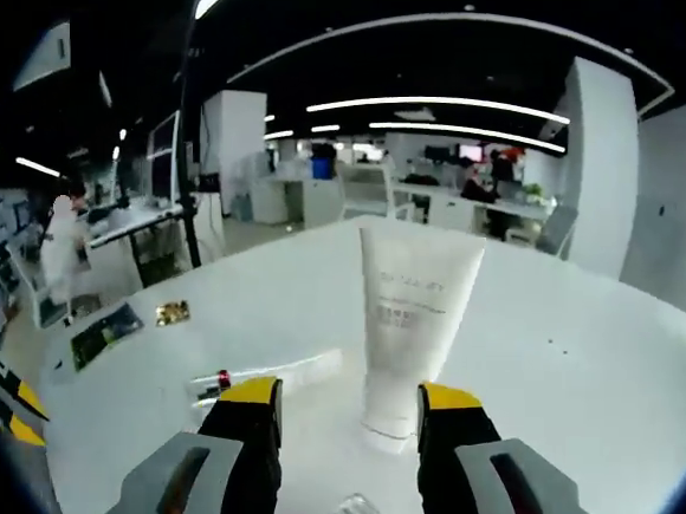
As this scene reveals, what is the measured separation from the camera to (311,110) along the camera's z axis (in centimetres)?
437.2

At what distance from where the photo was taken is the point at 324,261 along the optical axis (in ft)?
1.843

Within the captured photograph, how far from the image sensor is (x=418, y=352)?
0.399 feet

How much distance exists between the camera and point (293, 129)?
14.957 feet

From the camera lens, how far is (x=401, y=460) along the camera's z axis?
155 mm

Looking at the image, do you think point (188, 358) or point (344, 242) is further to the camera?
point (344, 242)

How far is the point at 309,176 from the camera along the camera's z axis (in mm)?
2939

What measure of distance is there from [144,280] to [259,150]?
3.472 meters

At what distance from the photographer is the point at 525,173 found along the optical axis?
11.351ft

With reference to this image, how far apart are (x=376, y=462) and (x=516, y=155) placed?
4.976 metres

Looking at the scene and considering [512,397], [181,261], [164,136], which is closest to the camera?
[512,397]

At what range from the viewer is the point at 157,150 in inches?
20.62

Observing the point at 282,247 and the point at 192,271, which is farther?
the point at 282,247

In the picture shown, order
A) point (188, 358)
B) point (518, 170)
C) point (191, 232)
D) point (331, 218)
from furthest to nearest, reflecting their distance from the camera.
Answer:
point (518, 170) → point (331, 218) → point (191, 232) → point (188, 358)

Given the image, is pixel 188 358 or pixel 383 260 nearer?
pixel 383 260

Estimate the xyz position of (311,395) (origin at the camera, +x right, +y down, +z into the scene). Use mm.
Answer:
(-33, 141, 227)

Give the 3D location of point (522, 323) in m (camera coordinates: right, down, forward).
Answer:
(0.299, 0.107, 0.330)

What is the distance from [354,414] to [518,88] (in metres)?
4.607

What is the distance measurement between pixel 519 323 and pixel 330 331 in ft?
1.017

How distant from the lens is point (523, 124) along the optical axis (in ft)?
10.606

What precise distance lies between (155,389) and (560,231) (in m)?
2.092

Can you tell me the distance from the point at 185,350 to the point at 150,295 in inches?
8.31

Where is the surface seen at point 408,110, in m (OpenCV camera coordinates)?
(1.210, -2.787, 4.035)
